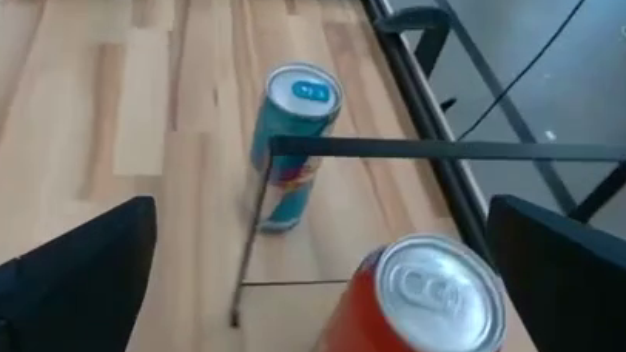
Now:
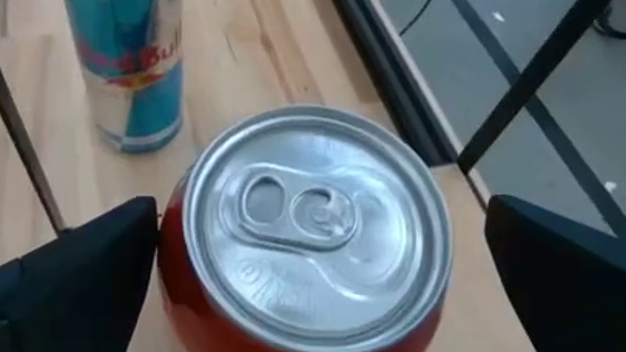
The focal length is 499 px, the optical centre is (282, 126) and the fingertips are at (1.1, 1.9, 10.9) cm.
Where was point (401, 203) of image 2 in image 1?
[480, 294]
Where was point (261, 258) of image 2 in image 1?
[411, 311]
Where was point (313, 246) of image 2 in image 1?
[438, 309]
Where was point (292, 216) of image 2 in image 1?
[428, 292]
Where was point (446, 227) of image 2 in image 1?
[504, 309]
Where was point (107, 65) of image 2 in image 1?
[274, 173]
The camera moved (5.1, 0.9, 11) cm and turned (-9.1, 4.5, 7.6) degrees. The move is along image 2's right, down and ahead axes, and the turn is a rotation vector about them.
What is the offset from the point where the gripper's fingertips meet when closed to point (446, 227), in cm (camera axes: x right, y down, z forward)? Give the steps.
In image 1: (504, 309)
Lens distortion: too large to triangulate
Depth ~ 10.4 cm
Right of the camera = (x - centre x) * depth / focal length = (446 - 282) * 10.4 / 499 = 3.4 cm
Down from the camera = (y - centre y) * depth / focal length = (227 - 126) * 10.4 / 499 = 2.1 cm
From the fingertips = (right, down, depth) - fingertips = (3.4, 2.1, 10.4) - (1.1, 1.9, 10.9) = (2.3, 0.2, -0.5) cm
Would closing now pinch that exact spot? maybe
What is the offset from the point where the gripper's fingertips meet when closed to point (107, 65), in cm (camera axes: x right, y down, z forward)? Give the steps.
In image 1: (274, 173)
Lens distortion: small
With the camera's turn undone = (274, 173) rotated by (9.1, -4.5, -7.6) degrees = (236, 97)
Parallax in x = 236 - 107 = 129 px
Pixels from centre = 236 - 282 = -46 px
Depth = (focal length * move right - pixels from centre * move ahead) / parallax = (499 * 5.1 - (-46) * 11) / 129 = (2544.9 - (-506)) / 129 = 3050.9 / 129 = 23.7 cm
Right of the camera = (x - centre x) * depth / focal length = (107 - 282) * 23.7 / 499 = -8.3 cm
Down from the camera = (y - centre y) * depth / focal length = (65 - 126) * 23.7 / 499 = -2.9 cm
From the fingertips = (right, down, depth) - fingertips = (-8.3, -2.9, 23.7) - (1.1, 1.9, 10.9) = (-9.4, -4.8, 12.8) cm
Would closing now pinch that exact spot? no
